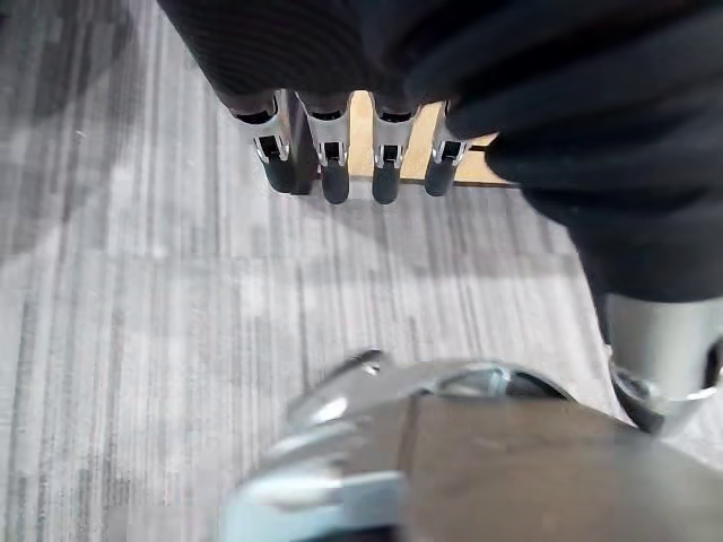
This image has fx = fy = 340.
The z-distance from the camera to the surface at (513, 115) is 6.8 cm.
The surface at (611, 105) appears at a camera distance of 6.4 cm.
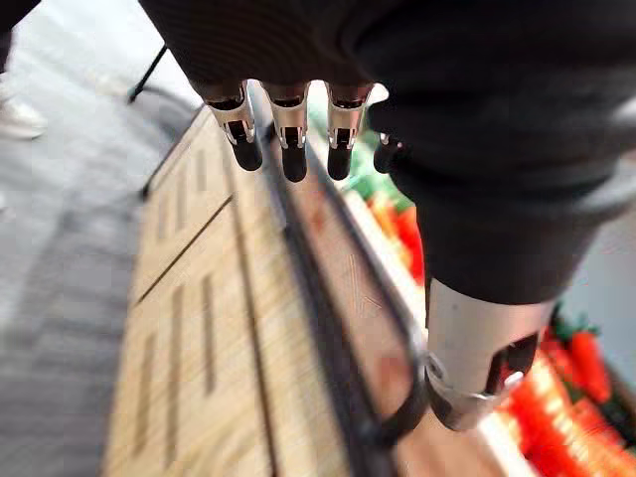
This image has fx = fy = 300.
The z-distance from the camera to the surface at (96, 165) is 92.3 cm.
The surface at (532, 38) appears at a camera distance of 3.5 cm.
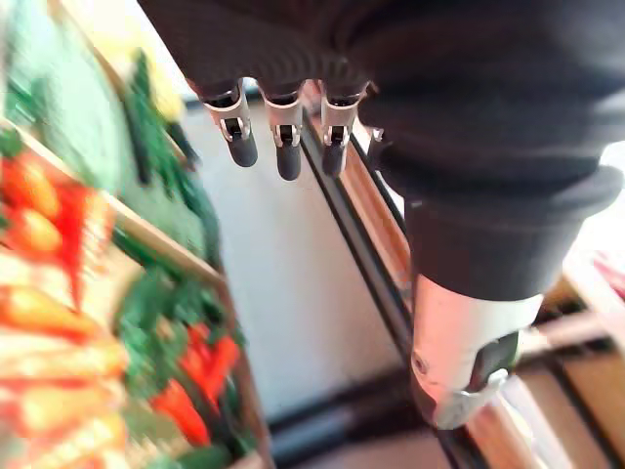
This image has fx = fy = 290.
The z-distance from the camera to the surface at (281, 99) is 14.2 cm.
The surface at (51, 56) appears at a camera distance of 36.3 cm.
